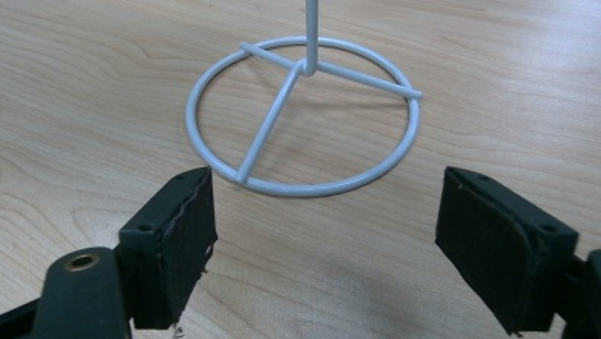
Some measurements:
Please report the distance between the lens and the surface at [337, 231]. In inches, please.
5.7 in
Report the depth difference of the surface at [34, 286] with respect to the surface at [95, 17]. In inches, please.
-5.4 in
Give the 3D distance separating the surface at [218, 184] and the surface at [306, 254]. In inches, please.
2.2 in
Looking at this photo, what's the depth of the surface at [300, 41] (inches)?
9.3 in
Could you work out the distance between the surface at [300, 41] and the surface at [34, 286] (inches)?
8.1 in
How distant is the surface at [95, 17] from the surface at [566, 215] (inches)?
13.8 in
